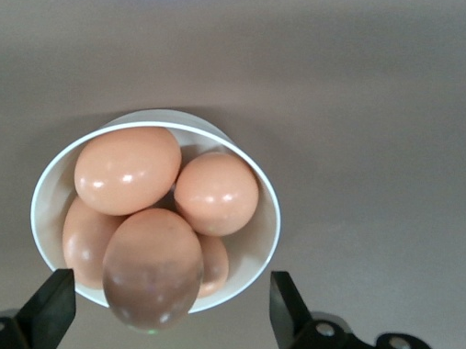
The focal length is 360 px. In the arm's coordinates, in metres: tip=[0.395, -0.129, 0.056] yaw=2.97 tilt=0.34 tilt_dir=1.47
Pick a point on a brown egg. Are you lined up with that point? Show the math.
Brown egg: pixel (126, 170)
Where the gripper would land: (175, 280)
Gap right in the picture: about -0.019 m
Gap up in the picture: about 0.051 m
Picture right, in the arm's axes = (cos(yaw), sin(yaw)) = (cos(2.97), sin(2.97)) = (-0.985, 0.171)
Picture up, in the arm's axes = (-sin(yaw), cos(yaw)) = (-0.171, -0.985)
Move = gap right * picture right + gap up * picture up = -0.019 * (-0.985, 0.171) + 0.051 * (-0.171, -0.985) = (0.010, -0.053) m
Target = tip + move = (0.395, -0.129) + (0.010, -0.053) = (0.405, -0.182) m
Length of the move = sqrt(0.010^2 + (-0.053)^2) = 0.054 m
Lined up (within 0.02 m)? 0.054 >= 0.02, so no
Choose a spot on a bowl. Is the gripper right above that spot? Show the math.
Bowl: pixel (250, 246)
Where the gripper would land: (175, 280)
Gap right in the picture: about 0.040 m
Gap up in the picture: about -0.005 m, ignoring height (the point only appears above the landing spot because of the viewpoint)
Picture right, in the arm's axes = (cos(yaw), sin(yaw)) = (cos(2.97), sin(2.97)) = (-0.985, 0.171)
Picture up, in the arm's axes = (-sin(yaw), cos(yaw)) = (-0.171, -0.985)
Move = gap right * picture right + gap up * picture up = 0.040 * (-0.985, 0.171) + (-0.005) * (-0.171, -0.985) = (-0.039, 0.012) m
Target = tip + move = (0.395, -0.129) + (-0.039, 0.012) = (0.356, -0.117) m
Length of the move = sqrt((-0.039)^2 + 0.012^2) = 0.041 m
Lined up (within 0.02 m)? 0.041 >= 0.02, so no
